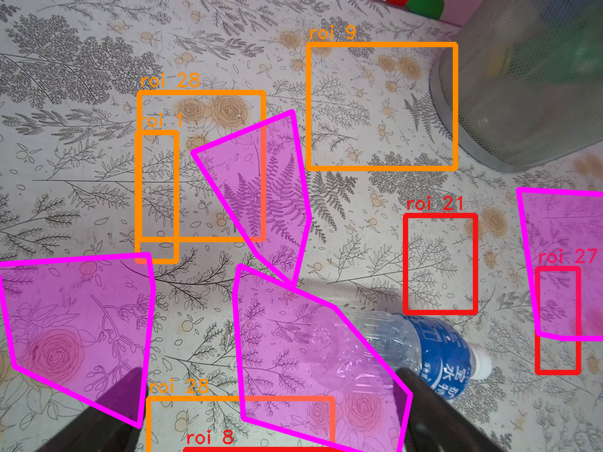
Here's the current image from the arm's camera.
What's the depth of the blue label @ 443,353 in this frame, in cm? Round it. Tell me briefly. 21 cm from the camera.
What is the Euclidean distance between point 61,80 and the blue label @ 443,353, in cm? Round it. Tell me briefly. Around 41 cm, point to point.
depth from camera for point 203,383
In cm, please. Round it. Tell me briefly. Somewhere near 20 cm.
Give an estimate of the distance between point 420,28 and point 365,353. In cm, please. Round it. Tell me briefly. I'd say 47 cm.
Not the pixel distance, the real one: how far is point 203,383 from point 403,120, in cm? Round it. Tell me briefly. approx 37 cm
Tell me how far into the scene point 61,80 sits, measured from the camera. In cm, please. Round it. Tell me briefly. Close to 23 cm.
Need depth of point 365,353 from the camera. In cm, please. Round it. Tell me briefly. 19 cm.
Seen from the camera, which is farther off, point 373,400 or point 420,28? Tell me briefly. It would be point 420,28.
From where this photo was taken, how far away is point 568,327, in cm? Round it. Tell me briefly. That's 34 cm.
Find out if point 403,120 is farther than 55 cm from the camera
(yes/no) no
